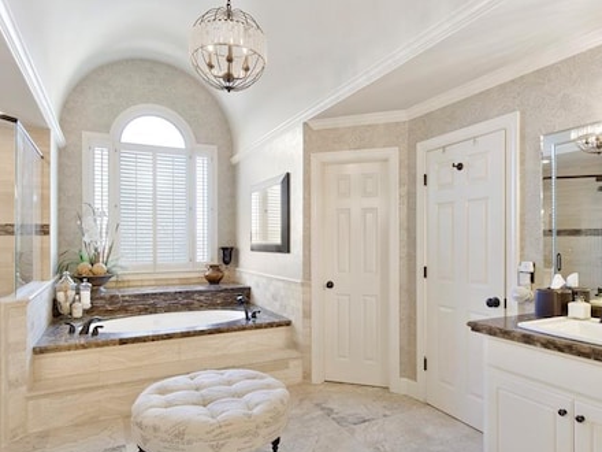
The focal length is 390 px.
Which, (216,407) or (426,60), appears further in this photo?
(426,60)

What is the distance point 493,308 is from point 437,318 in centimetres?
53

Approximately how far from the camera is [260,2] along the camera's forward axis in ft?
9.42

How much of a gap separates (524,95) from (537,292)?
1.21 m

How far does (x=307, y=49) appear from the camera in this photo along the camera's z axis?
3167 millimetres

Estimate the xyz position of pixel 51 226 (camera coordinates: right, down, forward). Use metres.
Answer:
(-2.41, 0.01, 3.78)

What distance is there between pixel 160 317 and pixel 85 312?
736 millimetres

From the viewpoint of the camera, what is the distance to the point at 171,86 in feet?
16.5

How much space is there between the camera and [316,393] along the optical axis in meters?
3.32

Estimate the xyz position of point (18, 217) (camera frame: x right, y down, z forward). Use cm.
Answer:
(-229, -7, 317)

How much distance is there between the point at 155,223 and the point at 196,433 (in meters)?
3.56

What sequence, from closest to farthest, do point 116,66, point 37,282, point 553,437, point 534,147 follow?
point 553,437 → point 534,147 → point 37,282 → point 116,66

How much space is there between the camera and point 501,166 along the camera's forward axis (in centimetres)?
262

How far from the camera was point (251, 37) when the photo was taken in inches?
82.3

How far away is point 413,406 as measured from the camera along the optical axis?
10.2ft

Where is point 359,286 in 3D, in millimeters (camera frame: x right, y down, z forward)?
(526, 561, 3575)

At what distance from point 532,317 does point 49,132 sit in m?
4.20

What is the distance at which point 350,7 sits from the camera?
2.60m

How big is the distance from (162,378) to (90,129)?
3.07 meters

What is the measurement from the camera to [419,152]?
3.27 metres

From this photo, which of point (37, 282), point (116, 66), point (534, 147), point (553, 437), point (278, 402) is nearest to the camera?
point (553, 437)

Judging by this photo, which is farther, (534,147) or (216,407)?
(534,147)

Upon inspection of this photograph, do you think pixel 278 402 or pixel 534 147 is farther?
pixel 534 147
